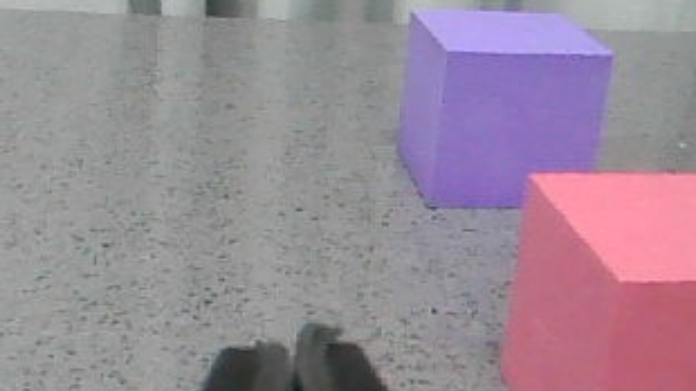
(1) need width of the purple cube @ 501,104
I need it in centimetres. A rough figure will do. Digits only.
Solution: 8
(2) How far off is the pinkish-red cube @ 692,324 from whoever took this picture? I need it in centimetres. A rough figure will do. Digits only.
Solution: 23
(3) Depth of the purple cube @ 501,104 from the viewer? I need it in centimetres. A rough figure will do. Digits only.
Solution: 39
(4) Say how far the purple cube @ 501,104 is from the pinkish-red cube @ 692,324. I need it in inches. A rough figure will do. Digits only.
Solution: 7
